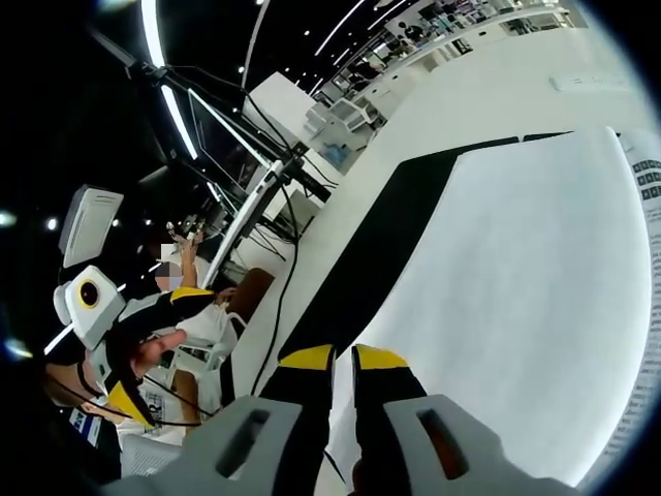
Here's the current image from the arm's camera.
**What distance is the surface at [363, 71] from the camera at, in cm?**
350.6 cm.

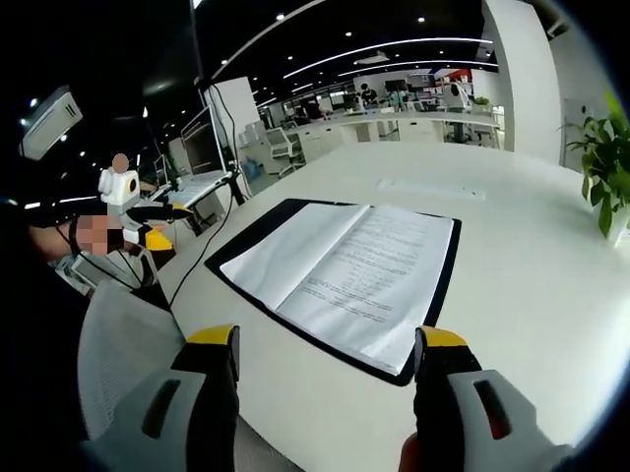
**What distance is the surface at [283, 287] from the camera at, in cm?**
31.0 cm.

